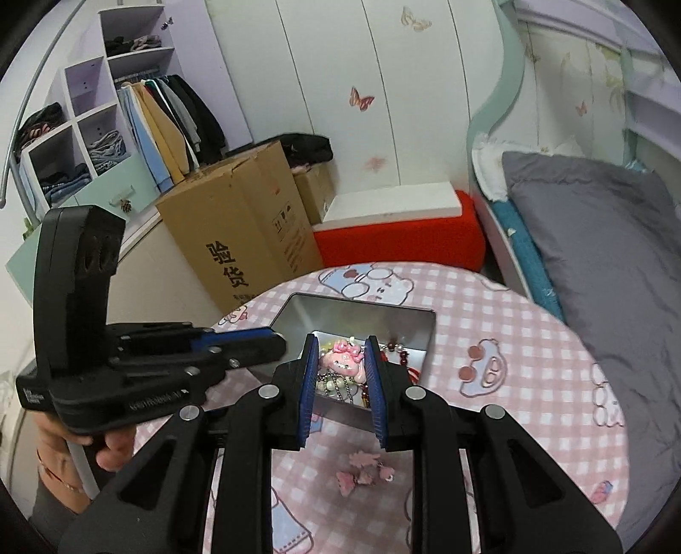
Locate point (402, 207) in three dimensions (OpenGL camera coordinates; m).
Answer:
(0.276, 0.311, -1.111)

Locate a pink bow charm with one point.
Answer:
(342, 360)

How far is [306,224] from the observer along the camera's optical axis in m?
1.09

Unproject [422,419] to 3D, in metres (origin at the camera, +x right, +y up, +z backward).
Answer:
(0.024, -0.041, -0.067)

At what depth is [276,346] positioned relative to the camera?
0.527 ft

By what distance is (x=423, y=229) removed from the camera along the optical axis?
1055 mm

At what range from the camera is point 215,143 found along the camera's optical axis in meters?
1.11

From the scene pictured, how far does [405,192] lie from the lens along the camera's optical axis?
1.22 m

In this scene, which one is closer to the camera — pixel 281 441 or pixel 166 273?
pixel 281 441

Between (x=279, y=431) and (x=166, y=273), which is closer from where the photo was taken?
(x=279, y=431)

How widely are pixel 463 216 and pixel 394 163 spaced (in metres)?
0.46

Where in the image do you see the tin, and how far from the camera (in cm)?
(323, 310), 26.2 cm

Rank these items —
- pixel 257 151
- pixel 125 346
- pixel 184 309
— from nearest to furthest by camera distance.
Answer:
pixel 125 346, pixel 257 151, pixel 184 309

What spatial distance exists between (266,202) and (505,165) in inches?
38.07

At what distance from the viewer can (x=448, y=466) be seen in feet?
0.16

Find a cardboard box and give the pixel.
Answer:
(238, 229)

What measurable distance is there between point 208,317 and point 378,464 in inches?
43.74

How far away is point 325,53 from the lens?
35.34 inches

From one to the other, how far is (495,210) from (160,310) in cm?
136.4

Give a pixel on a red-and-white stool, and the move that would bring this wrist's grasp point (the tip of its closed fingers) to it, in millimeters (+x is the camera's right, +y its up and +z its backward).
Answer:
(400, 235), offset (261, 219, -965)

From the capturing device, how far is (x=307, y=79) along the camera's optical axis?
1004mm
